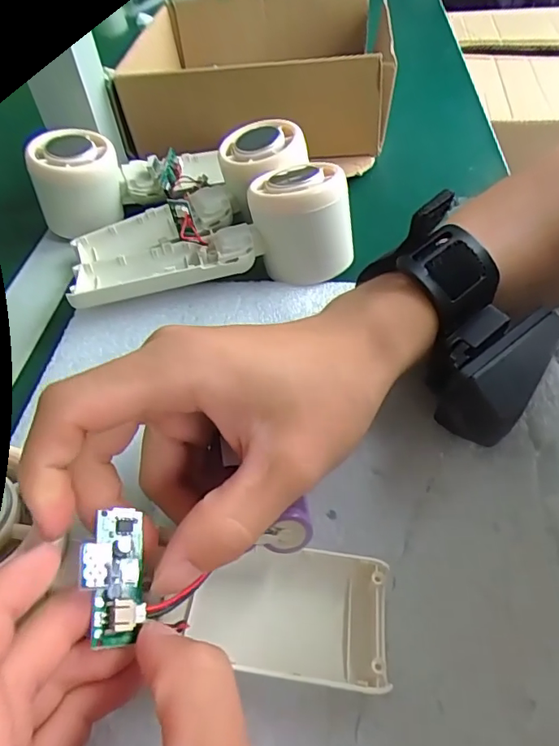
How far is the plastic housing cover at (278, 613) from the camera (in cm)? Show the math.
Opposite edges: (164, 618), (386, 651)
Physical span ≈ 7.8 cm
Span in the image = √((386 − 164)² + (651 − 618)²) = 224 px
Focal length ≈ 520 px
Depth = focal length × physical span / span in the image = 520 × 7.8 / 224 = 18.1 cm
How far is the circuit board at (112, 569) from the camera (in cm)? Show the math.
Opposite edges: (111, 508), (115, 647)
Physical span ≈ 4.1 cm
Span in the image = √((115 − 111)² + (647 − 508)²) = 139 px
Depth = focal length × physical span / span in the image = 520 × 4.1 / 139 = 15.3 cm
